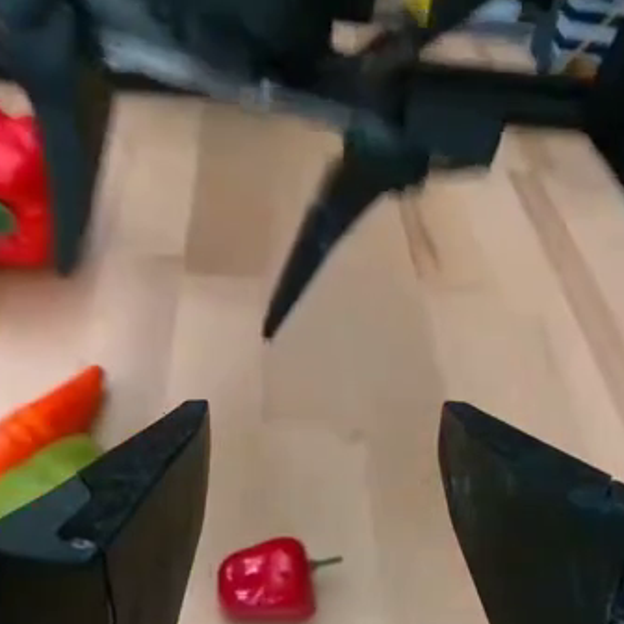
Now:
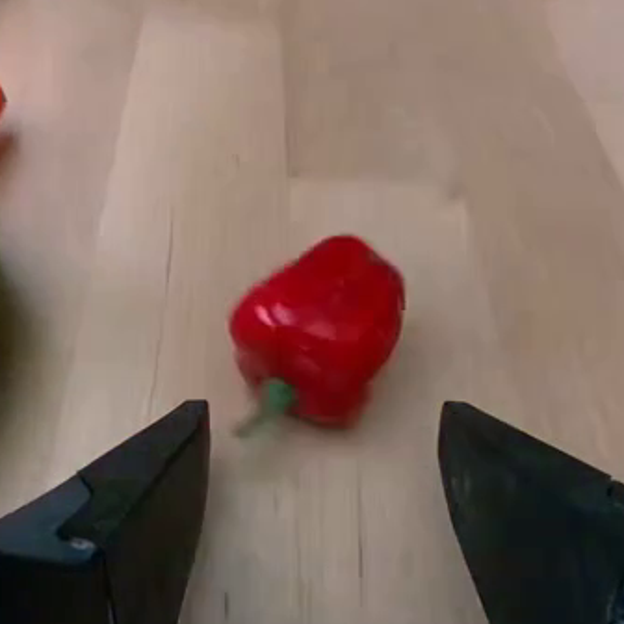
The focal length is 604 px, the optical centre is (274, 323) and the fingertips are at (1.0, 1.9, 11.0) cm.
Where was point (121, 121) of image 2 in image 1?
[169, 381]
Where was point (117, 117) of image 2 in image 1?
[166, 378]
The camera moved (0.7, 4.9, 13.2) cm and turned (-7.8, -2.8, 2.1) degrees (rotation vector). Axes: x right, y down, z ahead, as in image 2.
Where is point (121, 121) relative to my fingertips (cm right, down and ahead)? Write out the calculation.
Match in image 1: (169, 381)
Lens distortion: small
With the camera's turn undone = (169, 381) rotated by (7.8, 2.8, -2.1) degrees = (200, 302)
Disparity in y = 302 − 121 = 181 px
Pixels from centre = 302 − 323 = -21 px
Depth = (focal length × move down − pixels from centre × move ahead) / disparity = (604 × 4.9 − (-21) × 13.2) / 181 = (2959.6 − (-277.2)) / 181 = 3236.8 / 181 = 17.9 cm
Right of the camera = (x − centre x) × depth / focal length = (121 − 274) × 17.9 / 604 = -4.5 cm
Down from the camera = (y − centre y) × depth / focal length = (121 − 323) × 17.9 / 604 = -6.0 cm
From the fingertips = (right, down, depth) − fingertips = (-4.5, -6.0, 17.9) − (1.0, 1.9, 11.0) = (-5.5, -7.9, 6.9) cm
Between the fingers? no
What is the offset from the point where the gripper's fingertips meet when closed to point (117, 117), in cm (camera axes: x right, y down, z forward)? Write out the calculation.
Match in image 1: (166, 378)
Lens distortion: small
With the camera's turn undone = (166, 378) rotated by (7.8, 2.8, -2.1) degrees = (197, 299)
Disparity in y = 299 − 117 = 182 px
Pixels from centre = 299 − 323 = -24 px
Depth = (focal length × move down − pixels from centre × move ahead) / disparity = (604 × 4.9 − (-24) × 13.2) / 182 = (2959.6 − (-316.8)) / 182 = 3276.4 / 182 = 18.0 cm
Right of the camera = (x − centre x) × depth / focal length = (117 − 274) × 18.0 / 604 = -4.7 cm
Down from the camera = (y − centre y) × depth / focal length = (117 − 323) × 18.0 / 604 = -6.1 cm
From the fingertips = (right, down, depth) − fingertips = (-4.7, -6.1, 18.0) − (1.0, 1.9, 11.0) = (-5.7, -8.0, 7.0) cm
Between the fingers? no
